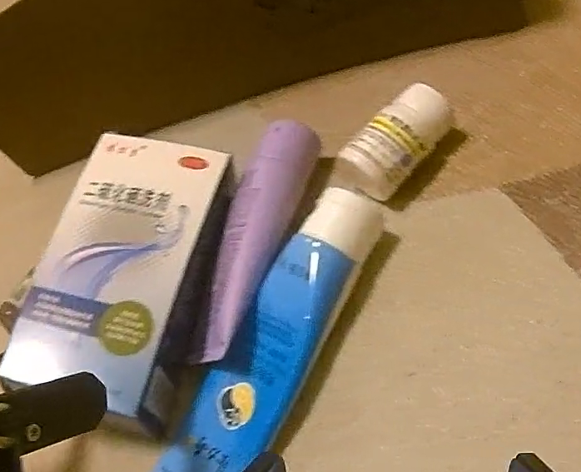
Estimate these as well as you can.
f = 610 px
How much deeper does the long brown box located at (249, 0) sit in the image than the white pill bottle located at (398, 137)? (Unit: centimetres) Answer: The additional distance from the camera to the long brown box located at (249, 0), beyond the white pill bottle located at (398, 137), is 4.8 cm.
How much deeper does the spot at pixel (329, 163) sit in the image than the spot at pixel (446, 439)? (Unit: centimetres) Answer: The additional distance from the camera to the spot at pixel (329, 163), beyond the spot at pixel (446, 439), is 9.6 cm.
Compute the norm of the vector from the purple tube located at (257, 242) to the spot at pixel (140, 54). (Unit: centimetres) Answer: The direct distance between the purple tube located at (257, 242) and the spot at pixel (140, 54) works out to 14.5 cm.
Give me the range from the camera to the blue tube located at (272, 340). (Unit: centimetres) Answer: Seen from the camera, the blue tube located at (272, 340) lies at a depth of 22.6 cm.
